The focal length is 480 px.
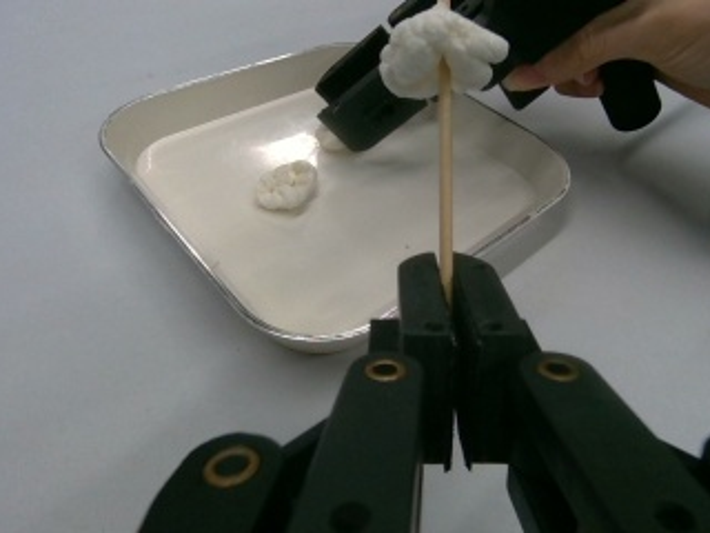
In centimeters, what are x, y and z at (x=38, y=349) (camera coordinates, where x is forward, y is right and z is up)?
(15.0, -9.4, -2.5)

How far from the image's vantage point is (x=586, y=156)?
23.4 cm

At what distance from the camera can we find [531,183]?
0.21 meters

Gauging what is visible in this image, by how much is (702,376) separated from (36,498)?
7.76 inches

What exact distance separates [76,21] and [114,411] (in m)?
0.26

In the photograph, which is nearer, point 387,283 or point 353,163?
point 387,283

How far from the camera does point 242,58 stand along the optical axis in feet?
0.91

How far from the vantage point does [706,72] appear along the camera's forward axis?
16.6 cm

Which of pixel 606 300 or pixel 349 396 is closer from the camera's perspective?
pixel 349 396

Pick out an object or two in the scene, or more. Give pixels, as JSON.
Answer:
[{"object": "thin wooden skewer", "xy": [447, 176]}, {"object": "shallow tray", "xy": [200, 256]}]

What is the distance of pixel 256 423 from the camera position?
0.451 feet

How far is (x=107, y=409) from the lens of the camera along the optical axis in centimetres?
13.8

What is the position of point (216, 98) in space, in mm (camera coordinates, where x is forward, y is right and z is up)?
(228, -64, 78)

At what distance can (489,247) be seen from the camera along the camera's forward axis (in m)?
0.17

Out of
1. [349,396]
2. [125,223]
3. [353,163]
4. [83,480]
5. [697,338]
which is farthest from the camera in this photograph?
[353,163]

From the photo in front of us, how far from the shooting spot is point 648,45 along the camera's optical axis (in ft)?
0.54

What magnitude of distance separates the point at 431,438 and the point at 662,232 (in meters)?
0.18

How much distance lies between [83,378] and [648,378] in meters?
0.17
